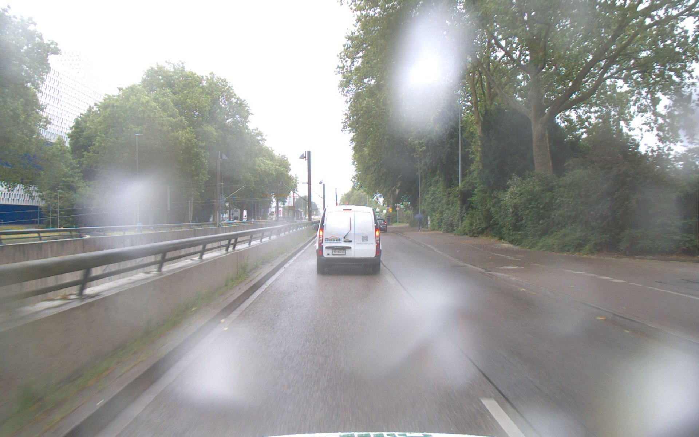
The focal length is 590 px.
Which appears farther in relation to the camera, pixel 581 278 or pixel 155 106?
pixel 155 106

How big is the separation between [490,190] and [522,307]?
82.0 ft

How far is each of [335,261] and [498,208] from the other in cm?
1865

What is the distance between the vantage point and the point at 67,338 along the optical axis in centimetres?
470

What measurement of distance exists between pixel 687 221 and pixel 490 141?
45.1 feet

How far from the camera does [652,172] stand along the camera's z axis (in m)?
20.1

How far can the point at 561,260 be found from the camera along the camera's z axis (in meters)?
19.4

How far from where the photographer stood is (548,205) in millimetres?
26307

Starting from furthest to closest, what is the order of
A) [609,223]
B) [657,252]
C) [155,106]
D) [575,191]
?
1. [155,106]
2. [575,191]
3. [609,223]
4. [657,252]

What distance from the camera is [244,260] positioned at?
1374 cm

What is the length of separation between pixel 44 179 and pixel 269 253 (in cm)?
5972

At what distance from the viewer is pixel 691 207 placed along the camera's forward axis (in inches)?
773

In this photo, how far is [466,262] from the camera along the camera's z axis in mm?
20324

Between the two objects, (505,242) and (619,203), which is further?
(505,242)

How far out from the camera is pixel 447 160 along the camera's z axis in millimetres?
49390

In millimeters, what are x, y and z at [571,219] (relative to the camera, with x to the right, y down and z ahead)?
(8987, 179, 24452)

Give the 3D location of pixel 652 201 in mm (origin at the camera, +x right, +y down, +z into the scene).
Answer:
(10257, -450, 20291)

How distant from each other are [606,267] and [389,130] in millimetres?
50184

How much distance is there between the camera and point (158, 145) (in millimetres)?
66065

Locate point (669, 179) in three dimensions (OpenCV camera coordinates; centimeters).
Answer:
(1123, -122, 2101)

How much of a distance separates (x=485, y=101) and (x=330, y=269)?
2822cm

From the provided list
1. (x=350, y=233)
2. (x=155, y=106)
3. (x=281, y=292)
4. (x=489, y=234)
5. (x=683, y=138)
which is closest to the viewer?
(x=281, y=292)
